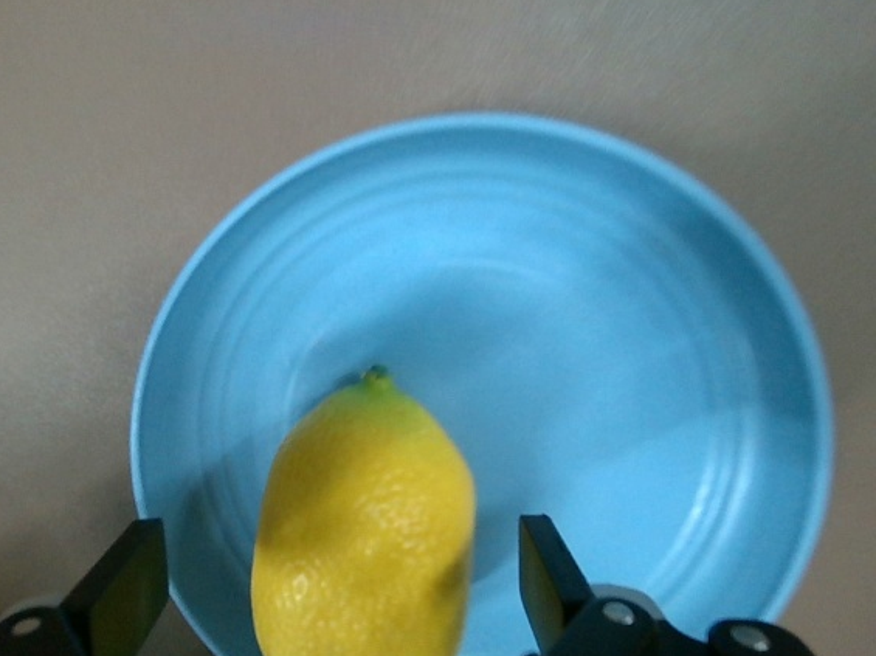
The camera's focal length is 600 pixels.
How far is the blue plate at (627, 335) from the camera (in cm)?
17.5
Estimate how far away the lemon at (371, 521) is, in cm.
16.1
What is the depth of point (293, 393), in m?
0.19
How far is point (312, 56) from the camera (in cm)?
18.0
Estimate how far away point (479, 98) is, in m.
0.18
